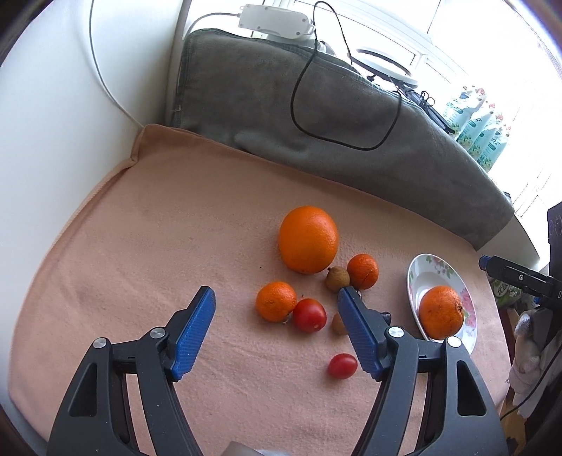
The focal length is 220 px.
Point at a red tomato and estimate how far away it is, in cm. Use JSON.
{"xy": [309, 315], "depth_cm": 17.7}
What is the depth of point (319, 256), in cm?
20.6
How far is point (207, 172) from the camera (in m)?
0.289
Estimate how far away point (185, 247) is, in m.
0.206
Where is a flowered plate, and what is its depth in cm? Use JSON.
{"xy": [432, 277], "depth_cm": 27.3}
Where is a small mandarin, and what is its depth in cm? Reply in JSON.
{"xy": [275, 301], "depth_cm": 17.1}
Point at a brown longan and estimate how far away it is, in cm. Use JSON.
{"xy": [337, 279], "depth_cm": 21.5}
